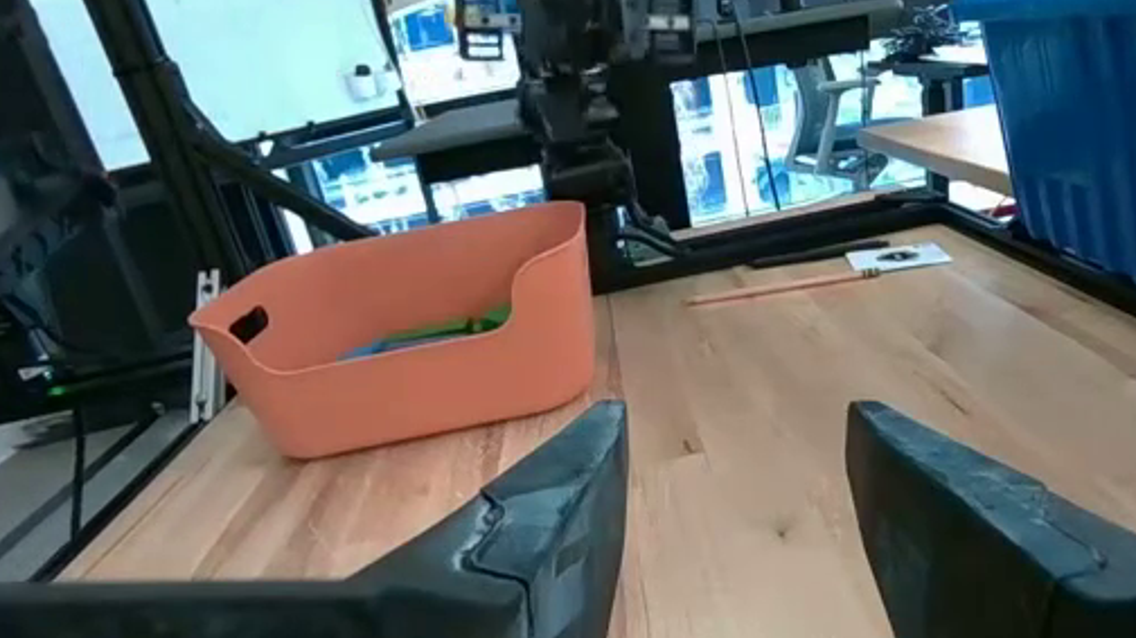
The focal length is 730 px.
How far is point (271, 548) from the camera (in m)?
0.429
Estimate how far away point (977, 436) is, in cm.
41.0
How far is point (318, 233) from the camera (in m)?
0.799
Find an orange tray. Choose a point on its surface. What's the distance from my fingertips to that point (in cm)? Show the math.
Where the fingertips would meet: pixel (741, 430), depth ≈ 10.9 cm
Orange tray: pixel (323, 303), depth ≈ 62.7 cm
Ahead = object depth − fingertip depth = 62.7 − 10.9 = 51.8 cm
Right of the fingertips ≈ -31.0 cm
Down from the fingertips ≈ -2.1 cm
Straight-line distance = √(ahead² + right² + down²) = √(51.8² + (-31.0)² + (-2.1)²) = 60.4 cm
